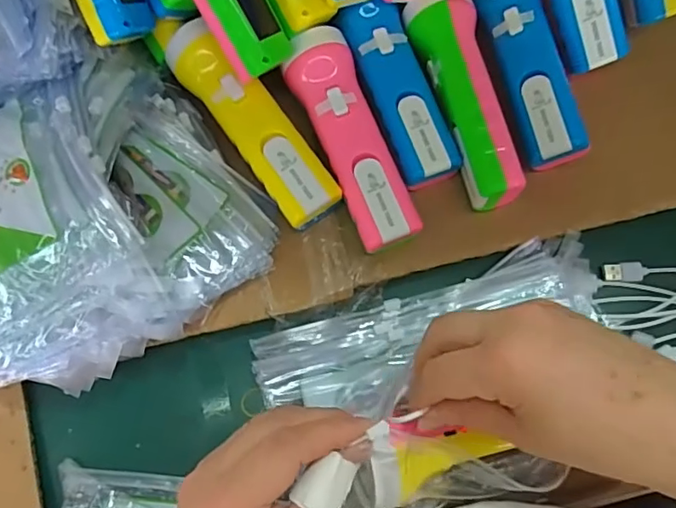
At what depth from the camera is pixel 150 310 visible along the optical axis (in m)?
0.342

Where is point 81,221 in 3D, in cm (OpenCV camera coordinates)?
(-15.5, -2.0, 32.6)

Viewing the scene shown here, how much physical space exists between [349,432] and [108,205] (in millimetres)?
196

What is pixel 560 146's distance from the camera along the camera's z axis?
370mm

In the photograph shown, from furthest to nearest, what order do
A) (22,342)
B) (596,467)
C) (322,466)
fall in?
(22,342) → (322,466) → (596,467)

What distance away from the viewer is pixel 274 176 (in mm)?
370

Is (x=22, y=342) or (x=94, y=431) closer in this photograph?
(x=22, y=342)

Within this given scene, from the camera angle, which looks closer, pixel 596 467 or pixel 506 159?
pixel 596 467

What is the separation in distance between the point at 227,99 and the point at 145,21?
0.077 meters

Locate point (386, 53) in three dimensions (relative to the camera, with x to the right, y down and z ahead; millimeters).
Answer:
(35, -145, 392)

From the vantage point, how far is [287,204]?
0.367m

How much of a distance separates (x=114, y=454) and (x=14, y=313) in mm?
126

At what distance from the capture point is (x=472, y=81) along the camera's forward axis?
37.9 centimetres

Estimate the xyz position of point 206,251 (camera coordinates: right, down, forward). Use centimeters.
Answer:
(-8.9, -0.1, 36.5)

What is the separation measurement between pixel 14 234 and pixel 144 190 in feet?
0.270

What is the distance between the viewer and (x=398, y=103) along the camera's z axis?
38.4 cm

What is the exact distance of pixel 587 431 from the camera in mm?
225

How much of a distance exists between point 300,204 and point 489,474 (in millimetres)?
200

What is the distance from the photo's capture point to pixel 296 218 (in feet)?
1.206

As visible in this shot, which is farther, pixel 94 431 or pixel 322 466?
pixel 94 431

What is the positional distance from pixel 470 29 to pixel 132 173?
25.9 centimetres

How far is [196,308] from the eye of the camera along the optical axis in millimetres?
361

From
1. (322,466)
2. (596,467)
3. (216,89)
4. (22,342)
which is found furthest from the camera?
(216,89)
